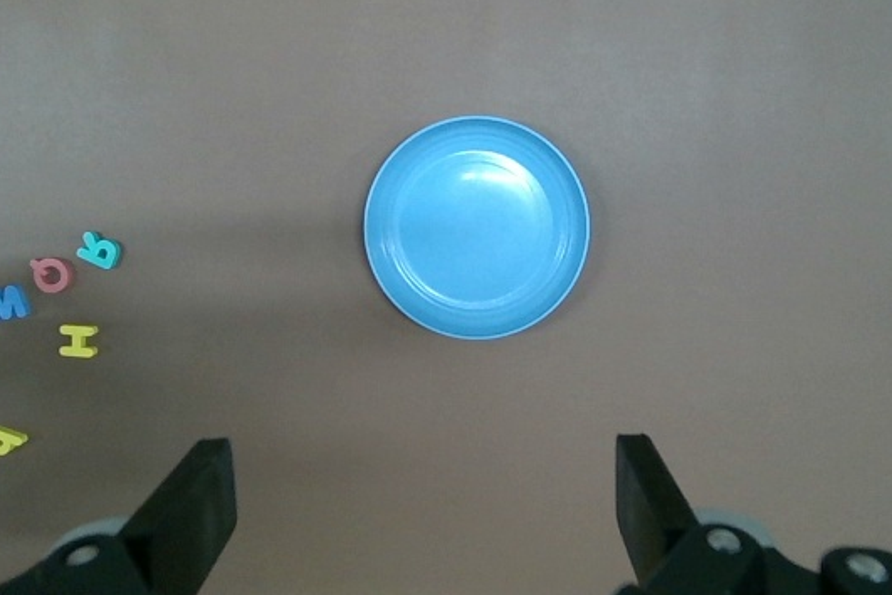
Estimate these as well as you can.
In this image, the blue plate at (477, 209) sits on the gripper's right.
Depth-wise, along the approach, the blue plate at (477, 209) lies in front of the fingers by 16.8 inches.
